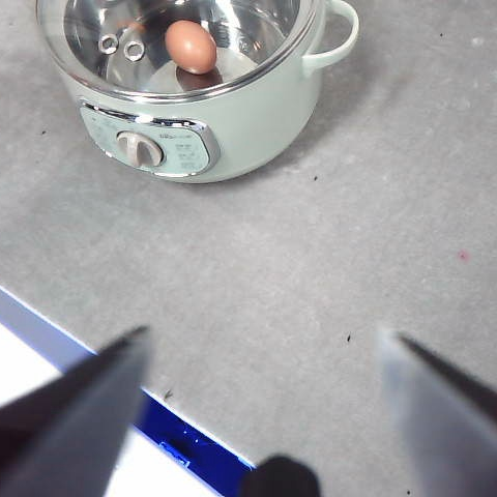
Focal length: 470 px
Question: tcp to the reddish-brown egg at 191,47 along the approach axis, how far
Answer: 35 centimetres

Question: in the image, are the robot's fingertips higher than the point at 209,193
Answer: No

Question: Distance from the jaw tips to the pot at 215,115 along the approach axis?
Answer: 27 centimetres

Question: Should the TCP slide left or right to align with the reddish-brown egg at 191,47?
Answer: Left

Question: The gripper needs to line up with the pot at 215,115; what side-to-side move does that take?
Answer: 5 centimetres to the left

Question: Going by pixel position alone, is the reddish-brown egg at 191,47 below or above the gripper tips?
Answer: Above

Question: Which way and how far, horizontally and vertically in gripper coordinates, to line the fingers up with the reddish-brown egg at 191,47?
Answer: 7 centimetres to the left; 9 centimetres up

